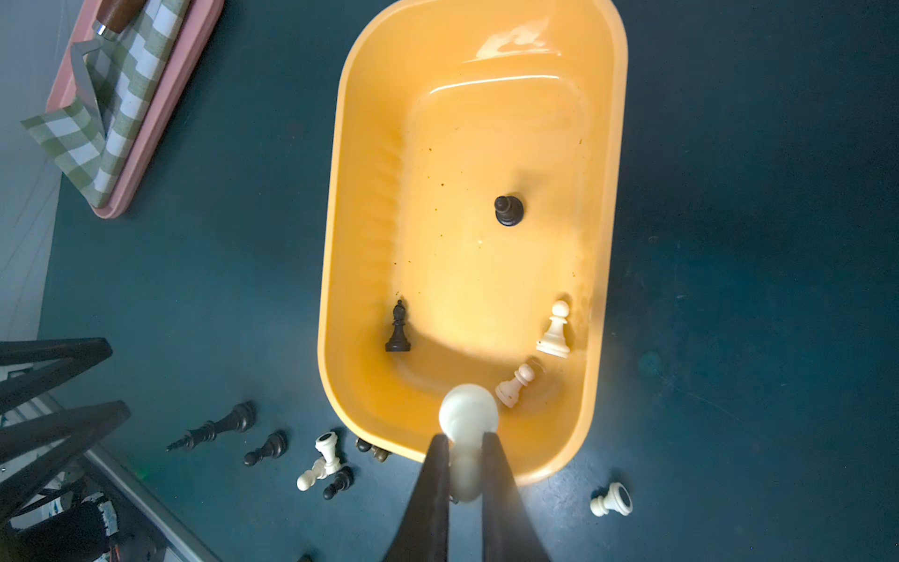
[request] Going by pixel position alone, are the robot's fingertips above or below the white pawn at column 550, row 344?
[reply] Below
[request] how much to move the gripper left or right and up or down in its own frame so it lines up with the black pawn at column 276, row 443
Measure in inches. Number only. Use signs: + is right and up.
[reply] (-6.6, -6.8)
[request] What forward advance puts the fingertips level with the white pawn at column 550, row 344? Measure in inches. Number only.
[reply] 3.8
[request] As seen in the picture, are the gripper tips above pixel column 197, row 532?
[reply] Yes
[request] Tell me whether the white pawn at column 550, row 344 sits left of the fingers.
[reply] No
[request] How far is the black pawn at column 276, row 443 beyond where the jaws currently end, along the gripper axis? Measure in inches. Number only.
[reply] 5.2
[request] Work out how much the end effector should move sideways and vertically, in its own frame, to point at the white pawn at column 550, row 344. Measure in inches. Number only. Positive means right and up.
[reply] (2.4, -1.4)
